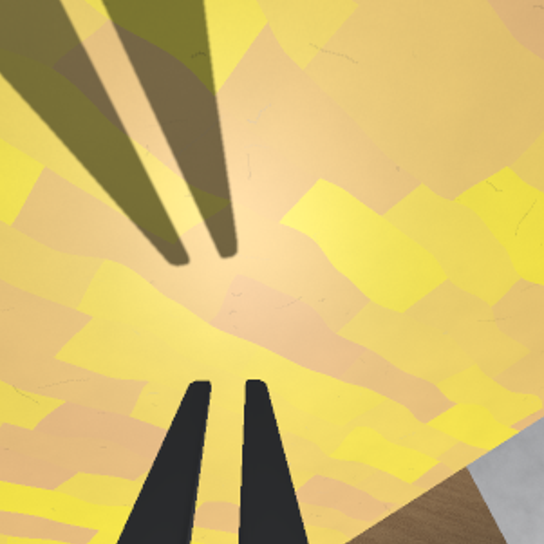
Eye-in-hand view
(1) Depth comparison between the surface at (x=158, y=282) and the surface at (x=425, y=293): which is farther?
Solution: Looks like the surface at (x=425, y=293).
(2) What distance separates the surface at (x=355, y=385) from the camera, in cm? No need to be exact.
Solution: About 21 centimetres from the camera.
(3) Distance from the surface at (x=412, y=185) to the surface at (x=425, y=293), in cm? No need to be exact.
Solution: About 5 centimetres apart.
(4) The surface at (x=412, y=185) — depth, in cm? No need to be exact.
Solution: About 15 centimetres from the camera.
(5) Check: the surface at (x=149, y=134) nearer than 20 centimetres to camera?
Solution: yes
(6) From where this photo was taken, how far away is the surface at (x=187, y=170), in cm? No need to be exact.
Solution: Maybe 13 centimetres.
